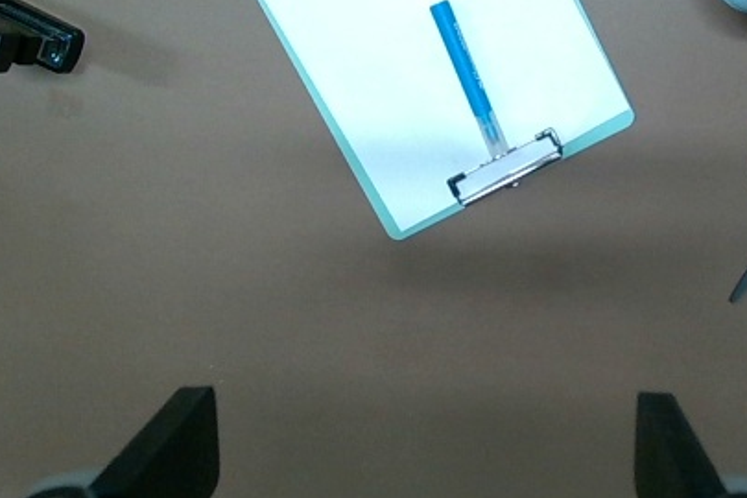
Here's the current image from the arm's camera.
### Tell me whether the jaws would still fall short of the blue marker located at <462, 72> once pushed 8.3 in along their axis.
Yes.

### Find the gripper displacement, left-right and up-down in the camera view, that aligns it with the blue marker located at <462, 72>. Round it.
0 in to the right, then 3 in up.

